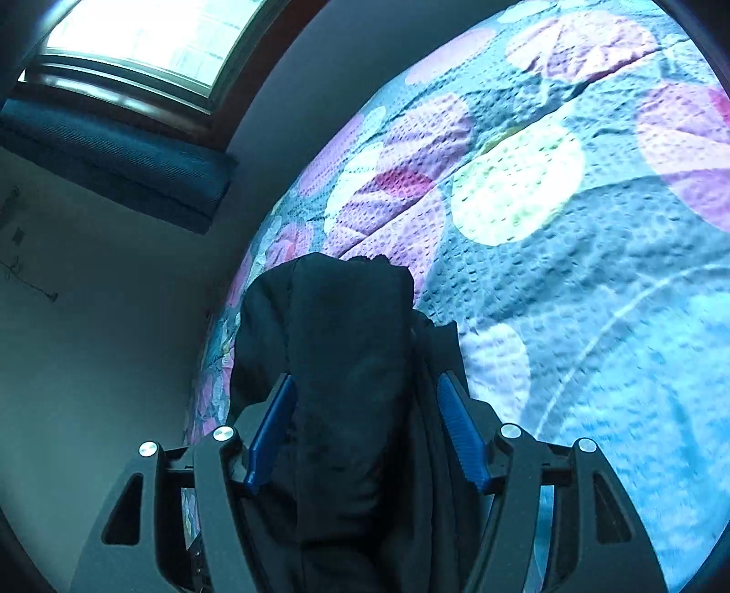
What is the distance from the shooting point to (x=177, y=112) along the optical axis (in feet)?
1.751

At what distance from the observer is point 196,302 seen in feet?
3.833

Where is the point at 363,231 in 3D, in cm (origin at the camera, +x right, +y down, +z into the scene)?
(-0.4, -7.6, 27.0)

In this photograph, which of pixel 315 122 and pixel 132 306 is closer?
pixel 315 122

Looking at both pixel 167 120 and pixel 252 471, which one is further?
pixel 167 120

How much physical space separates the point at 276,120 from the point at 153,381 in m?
1.121

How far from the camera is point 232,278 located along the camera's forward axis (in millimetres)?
840

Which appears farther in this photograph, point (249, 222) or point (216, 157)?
point (249, 222)

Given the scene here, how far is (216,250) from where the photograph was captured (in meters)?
0.994

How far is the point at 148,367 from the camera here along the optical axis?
0.935 m

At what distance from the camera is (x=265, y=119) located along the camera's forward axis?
22.42 inches

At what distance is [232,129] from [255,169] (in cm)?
14.9

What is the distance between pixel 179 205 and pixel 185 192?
0.055m

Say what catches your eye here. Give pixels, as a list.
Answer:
- bedspread [570, 255]

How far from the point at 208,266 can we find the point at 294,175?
0.628 m

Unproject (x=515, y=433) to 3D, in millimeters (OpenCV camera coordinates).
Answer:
(43, 36, 68)

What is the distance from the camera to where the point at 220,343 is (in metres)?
0.663

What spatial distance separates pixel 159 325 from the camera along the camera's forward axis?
40.15 inches
